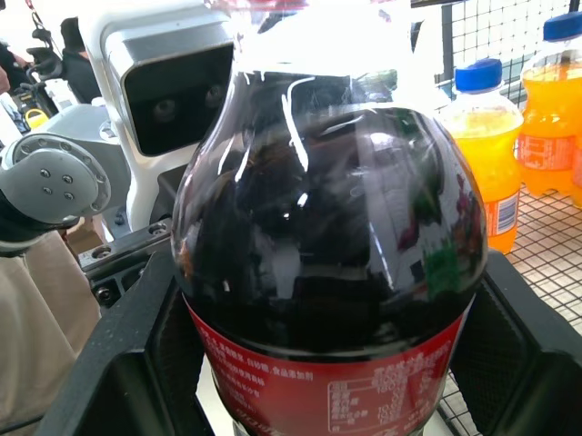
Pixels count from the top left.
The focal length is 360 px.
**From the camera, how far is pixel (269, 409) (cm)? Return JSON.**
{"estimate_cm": 6.3}

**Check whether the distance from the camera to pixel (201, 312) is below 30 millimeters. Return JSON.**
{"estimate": false}

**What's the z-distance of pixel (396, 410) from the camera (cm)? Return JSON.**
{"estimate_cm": 6.2}

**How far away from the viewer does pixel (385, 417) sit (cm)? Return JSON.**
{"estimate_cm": 6.2}

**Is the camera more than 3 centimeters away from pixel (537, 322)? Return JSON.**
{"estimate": true}

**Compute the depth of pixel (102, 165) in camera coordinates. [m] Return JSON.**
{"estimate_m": 0.202}

